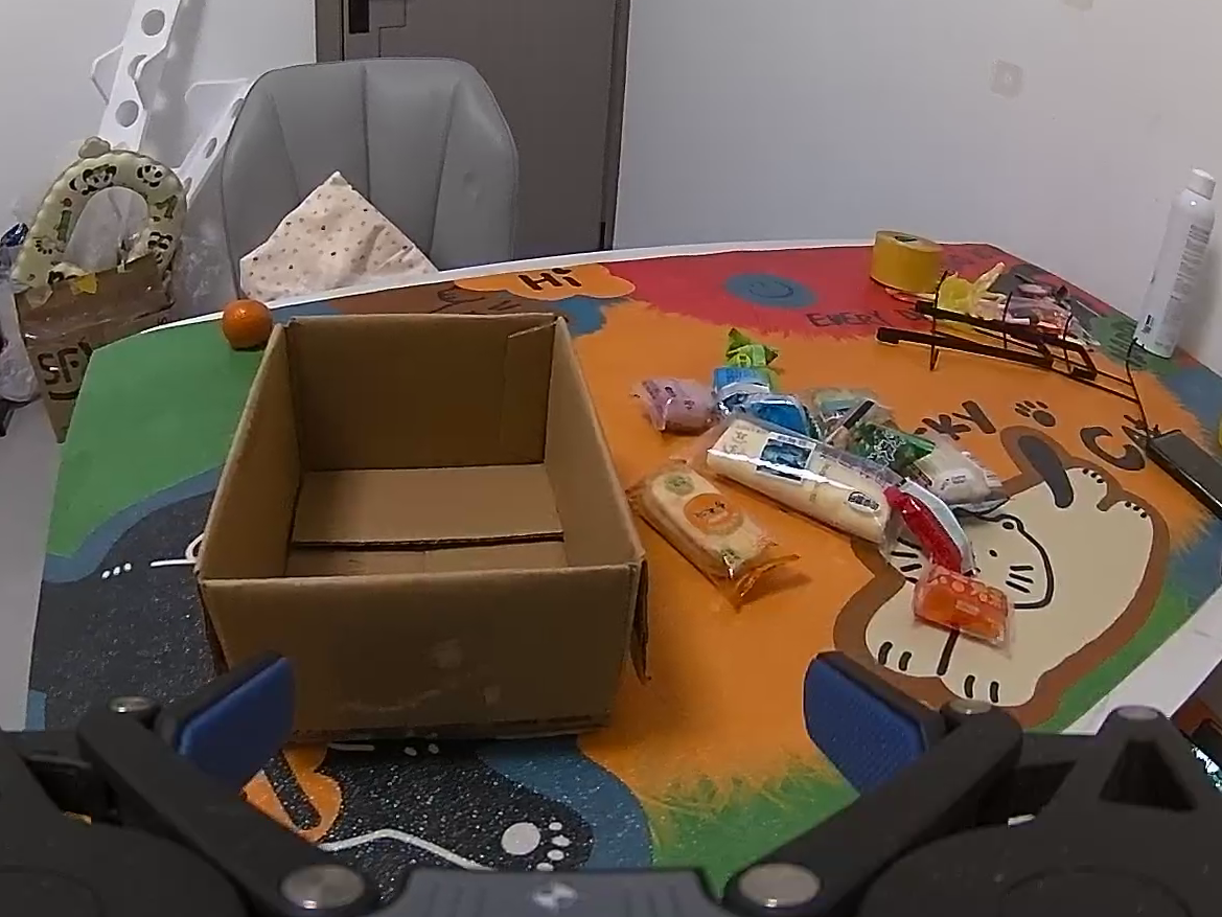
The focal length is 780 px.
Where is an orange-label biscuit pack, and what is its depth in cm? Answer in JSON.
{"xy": [712, 523], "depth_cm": 40.4}
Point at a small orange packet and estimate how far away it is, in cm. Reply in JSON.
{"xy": [961, 601], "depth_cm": 36.1}
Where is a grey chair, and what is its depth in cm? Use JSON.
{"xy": [370, 160], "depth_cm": 116.9}
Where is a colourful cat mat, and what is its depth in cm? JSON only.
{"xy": [716, 715], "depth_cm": 33.0}
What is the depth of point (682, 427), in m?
0.508
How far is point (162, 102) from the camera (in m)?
1.625
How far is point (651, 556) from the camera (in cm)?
41.5
